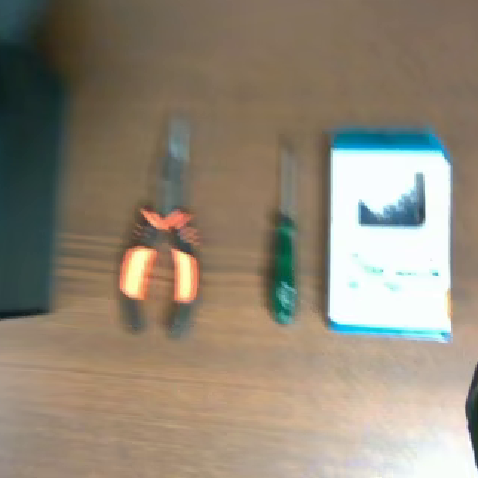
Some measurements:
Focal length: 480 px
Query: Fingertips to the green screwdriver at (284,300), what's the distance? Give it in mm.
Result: ~248mm
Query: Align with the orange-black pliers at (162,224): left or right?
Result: Left
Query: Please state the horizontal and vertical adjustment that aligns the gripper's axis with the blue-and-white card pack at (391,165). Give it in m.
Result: 0.116m to the right, then 0.041m down
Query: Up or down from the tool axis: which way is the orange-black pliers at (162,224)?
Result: Down
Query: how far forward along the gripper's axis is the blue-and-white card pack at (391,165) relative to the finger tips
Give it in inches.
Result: ~9.7in
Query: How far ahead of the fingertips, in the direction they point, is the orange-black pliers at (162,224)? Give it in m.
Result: ~0.253m
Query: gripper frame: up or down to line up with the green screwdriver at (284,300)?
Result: Down
